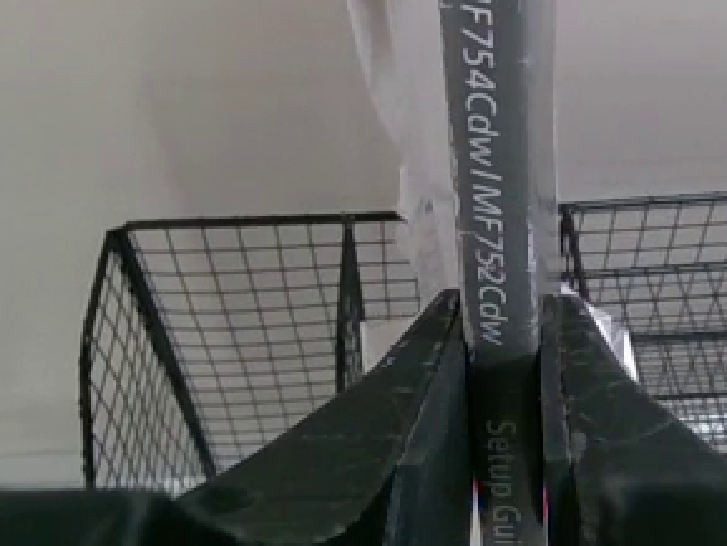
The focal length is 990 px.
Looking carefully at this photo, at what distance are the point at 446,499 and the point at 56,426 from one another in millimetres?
548

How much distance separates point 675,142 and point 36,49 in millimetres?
263

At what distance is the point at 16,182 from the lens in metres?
0.454

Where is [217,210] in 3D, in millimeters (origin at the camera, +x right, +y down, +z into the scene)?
(-65, -29, 468)

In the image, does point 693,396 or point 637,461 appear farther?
point 693,396

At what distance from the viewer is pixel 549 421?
95 mm

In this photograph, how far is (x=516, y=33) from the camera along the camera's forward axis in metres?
0.096

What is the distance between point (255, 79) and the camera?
401 mm

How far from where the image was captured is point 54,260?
1.635ft

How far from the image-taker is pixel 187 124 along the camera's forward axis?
42.4cm

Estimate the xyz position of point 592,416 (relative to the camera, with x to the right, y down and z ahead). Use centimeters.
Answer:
(2.2, 1.4, 9.3)

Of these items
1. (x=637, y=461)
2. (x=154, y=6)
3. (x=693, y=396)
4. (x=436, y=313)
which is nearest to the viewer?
(x=637, y=461)

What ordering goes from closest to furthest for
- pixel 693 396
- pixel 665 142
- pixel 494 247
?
pixel 494 247
pixel 665 142
pixel 693 396

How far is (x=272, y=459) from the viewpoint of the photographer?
0.089 metres

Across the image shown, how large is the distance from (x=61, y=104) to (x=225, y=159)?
6.8 centimetres

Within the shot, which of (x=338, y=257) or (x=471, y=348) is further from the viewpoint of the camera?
(x=338, y=257)

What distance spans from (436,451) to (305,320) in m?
0.418

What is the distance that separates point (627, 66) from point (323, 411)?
0.322 metres

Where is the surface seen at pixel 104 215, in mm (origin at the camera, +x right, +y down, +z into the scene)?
(-115, -27, 473)

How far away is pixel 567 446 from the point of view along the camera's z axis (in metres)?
0.086

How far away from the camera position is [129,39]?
1.271ft

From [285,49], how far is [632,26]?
0.136 metres

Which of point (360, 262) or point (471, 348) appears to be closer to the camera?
point (471, 348)
